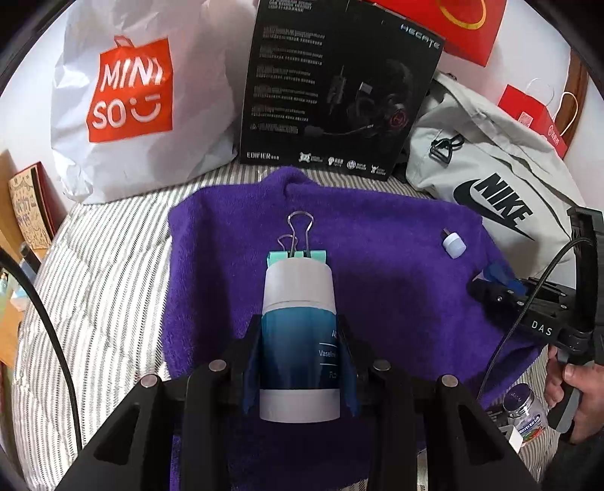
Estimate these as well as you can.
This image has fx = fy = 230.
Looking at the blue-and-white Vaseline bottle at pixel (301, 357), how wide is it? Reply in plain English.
To fit around the blue-and-white Vaseline bottle at pixel (301, 357), the fingers should spread 3.2 cm.
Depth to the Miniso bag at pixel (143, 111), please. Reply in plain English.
In camera coordinates, the Miniso bag at pixel (143, 111) has a depth of 12.2 cm.
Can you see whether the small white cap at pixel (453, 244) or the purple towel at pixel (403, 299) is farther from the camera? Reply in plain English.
Of the small white cap at pixel (453, 244) and the purple towel at pixel (403, 299), the camera is farther from the small white cap.
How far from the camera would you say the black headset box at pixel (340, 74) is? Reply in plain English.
In this image, the depth of the black headset box at pixel (340, 74) is roughly 18.2 cm.
